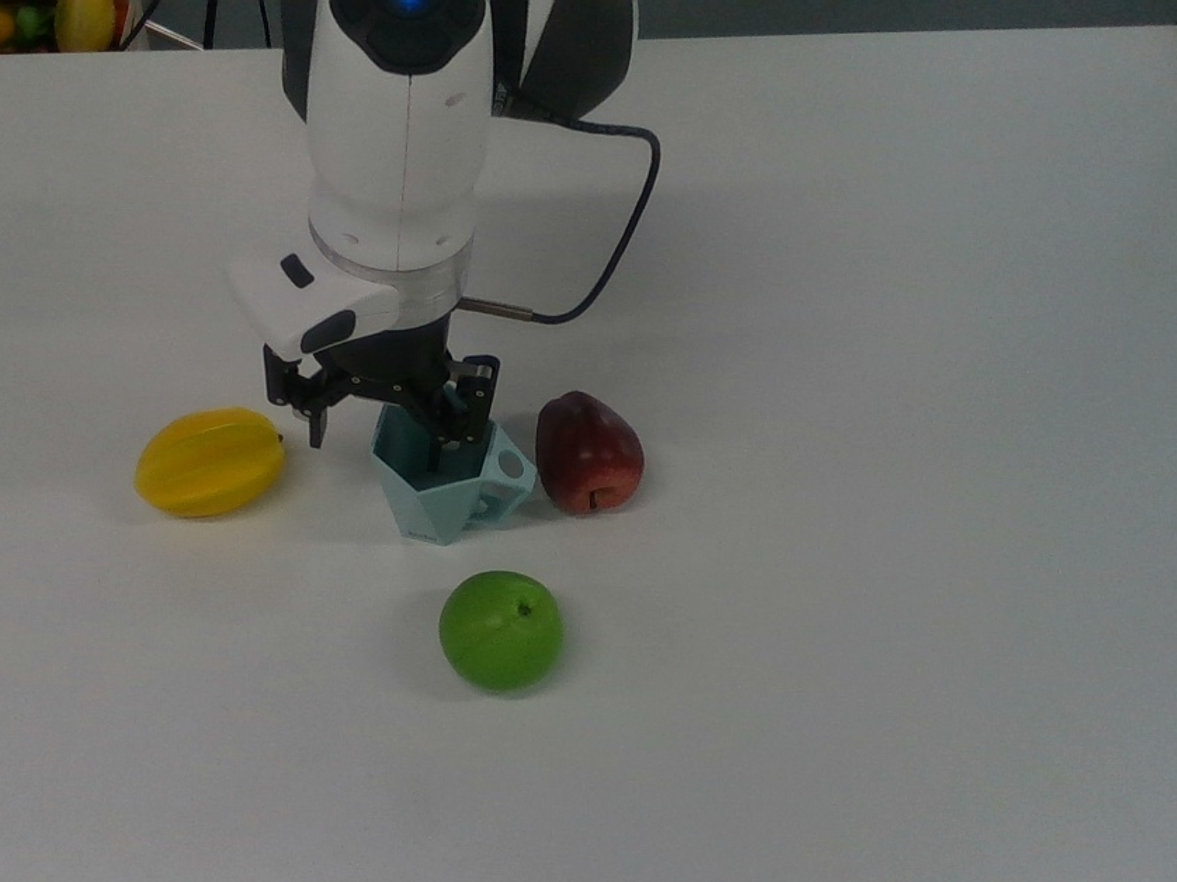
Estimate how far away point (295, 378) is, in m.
0.798
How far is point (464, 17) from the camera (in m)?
0.543
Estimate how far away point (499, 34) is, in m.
0.619
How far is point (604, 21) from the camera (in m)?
0.623
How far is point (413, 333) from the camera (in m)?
0.686
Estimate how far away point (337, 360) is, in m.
0.718
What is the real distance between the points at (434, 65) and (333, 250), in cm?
12.5
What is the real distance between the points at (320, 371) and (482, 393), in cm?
11.3
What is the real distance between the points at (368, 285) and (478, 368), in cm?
13.5
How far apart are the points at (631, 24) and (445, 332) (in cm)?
19.2
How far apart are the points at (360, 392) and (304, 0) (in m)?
0.243
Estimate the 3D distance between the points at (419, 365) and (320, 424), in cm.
12.8
